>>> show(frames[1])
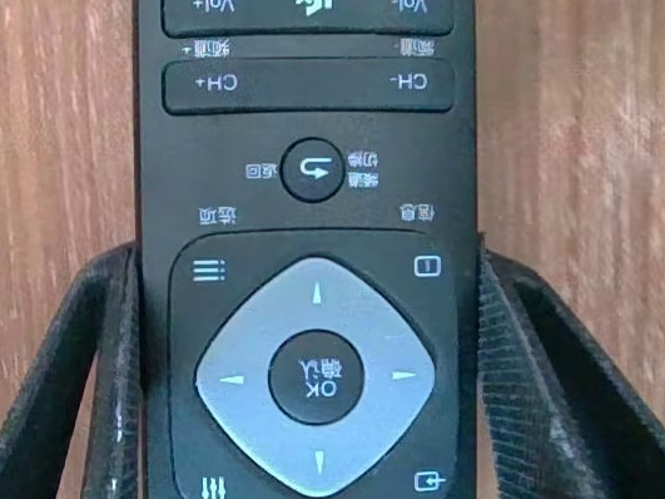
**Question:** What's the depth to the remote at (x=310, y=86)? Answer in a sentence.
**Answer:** The remote at (x=310, y=86) lies at roughly 0.114 meters from the camera.

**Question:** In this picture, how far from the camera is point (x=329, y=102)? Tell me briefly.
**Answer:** Point (x=329, y=102) appears at a camera distance of 0.114 meters.

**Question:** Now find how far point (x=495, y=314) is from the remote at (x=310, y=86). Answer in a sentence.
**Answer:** A string stretched from the remote at (x=310, y=86) to point (x=495, y=314) would measure 0.040 meters.

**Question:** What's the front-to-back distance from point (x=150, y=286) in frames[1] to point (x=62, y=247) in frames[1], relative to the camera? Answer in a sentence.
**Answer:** From the camera, point (x=62, y=247) in frames[1] is more distant than point (x=150, y=286) in frames[1] by 0.038 meters.

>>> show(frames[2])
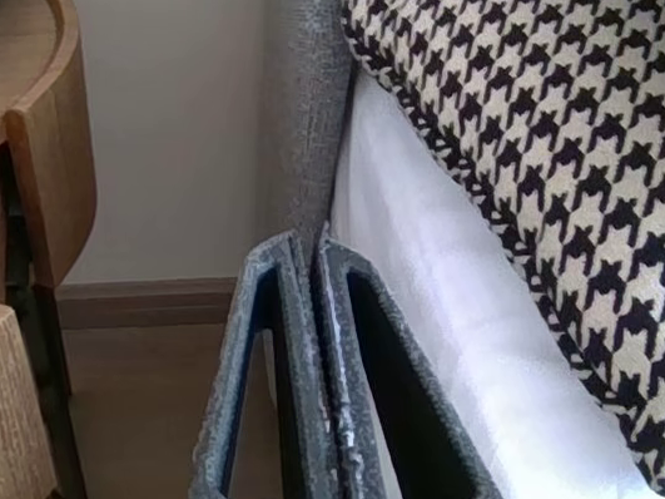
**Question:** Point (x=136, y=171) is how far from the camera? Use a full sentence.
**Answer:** The distance from the camera to point (x=136, y=171) comes out to 0.980 meters.

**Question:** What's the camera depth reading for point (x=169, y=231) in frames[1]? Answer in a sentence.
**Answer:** The z-distance from the camera to point (x=169, y=231) in frames[1] is 0.111 meters.

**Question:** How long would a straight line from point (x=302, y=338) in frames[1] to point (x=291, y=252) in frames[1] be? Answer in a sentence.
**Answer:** Between point (x=302, y=338) in frames[1] and point (x=291, y=252) in frames[1], the distance is 0.013 meters.

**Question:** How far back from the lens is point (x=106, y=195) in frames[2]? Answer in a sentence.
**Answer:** The estimated depth of point (x=106, y=195) in frames[2] from the camera is 1.000 meters.

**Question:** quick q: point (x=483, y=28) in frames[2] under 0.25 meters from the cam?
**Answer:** No

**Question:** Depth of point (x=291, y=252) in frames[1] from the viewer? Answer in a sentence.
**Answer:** Seen from the camera, point (x=291, y=252) in frames[1] lies at a depth of 0.113 meters.

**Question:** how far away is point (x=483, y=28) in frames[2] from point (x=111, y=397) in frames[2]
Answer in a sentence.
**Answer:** The direct distance between point (x=111, y=397) in frames[2] and point (x=483, y=28) in frames[2] works out to 0.781 meters.

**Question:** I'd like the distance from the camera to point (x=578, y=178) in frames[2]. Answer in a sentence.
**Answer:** Measured from the camera, point (x=578, y=178) in frames[2] is 0.342 meters away.

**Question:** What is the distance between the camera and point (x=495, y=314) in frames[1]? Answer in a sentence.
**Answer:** The estimated depth of point (x=495, y=314) in frames[1] from the camera is 0.113 meters.

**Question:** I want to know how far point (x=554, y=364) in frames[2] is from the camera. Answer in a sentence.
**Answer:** As far as I can tell, point (x=554, y=364) in frames[2] is 0.367 meters from the camera.

